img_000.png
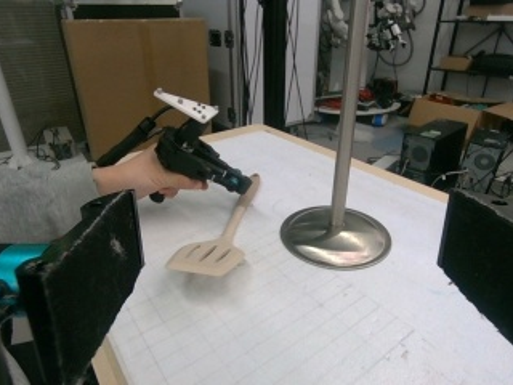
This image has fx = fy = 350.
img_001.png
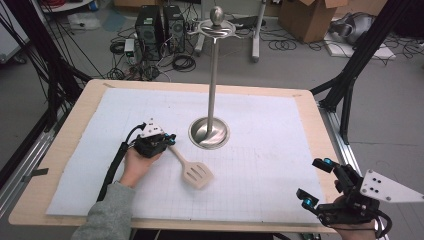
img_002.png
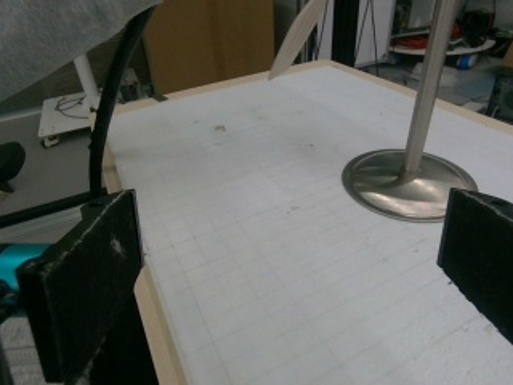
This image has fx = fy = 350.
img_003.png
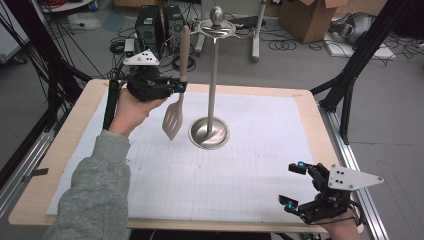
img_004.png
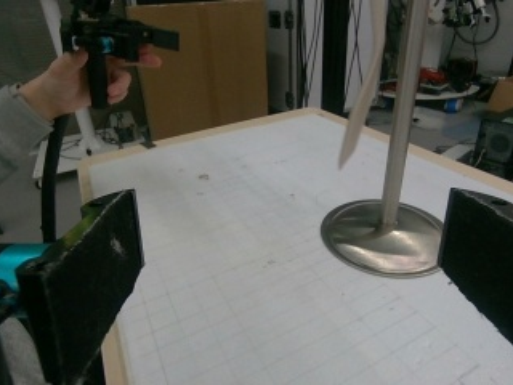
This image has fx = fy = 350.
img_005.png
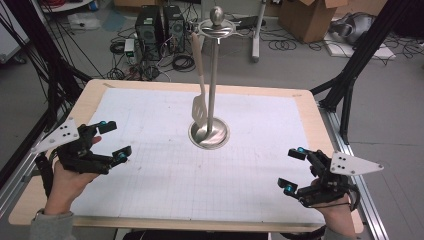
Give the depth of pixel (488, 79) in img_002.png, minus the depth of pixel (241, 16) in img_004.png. 0.618 metres
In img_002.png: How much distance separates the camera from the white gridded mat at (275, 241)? 0.343 metres
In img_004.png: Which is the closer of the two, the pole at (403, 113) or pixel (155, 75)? The pole at (403, 113)
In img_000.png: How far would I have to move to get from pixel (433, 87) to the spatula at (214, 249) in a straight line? 3.938 metres
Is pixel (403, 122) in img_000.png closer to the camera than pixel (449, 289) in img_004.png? Nope
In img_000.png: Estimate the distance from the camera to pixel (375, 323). 0.342 metres
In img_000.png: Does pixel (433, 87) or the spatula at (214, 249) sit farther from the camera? Pixel (433, 87)
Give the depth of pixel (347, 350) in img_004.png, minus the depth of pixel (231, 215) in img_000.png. -0.239 metres
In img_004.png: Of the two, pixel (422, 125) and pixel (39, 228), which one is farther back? Pixel (422, 125)
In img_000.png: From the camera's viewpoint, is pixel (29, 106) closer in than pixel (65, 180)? Nope
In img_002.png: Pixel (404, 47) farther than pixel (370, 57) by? 0.570 metres
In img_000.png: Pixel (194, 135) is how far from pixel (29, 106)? 2.579 metres
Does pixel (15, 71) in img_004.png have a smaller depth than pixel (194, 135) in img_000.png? Nope
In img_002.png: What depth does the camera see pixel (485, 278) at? 0.080 metres
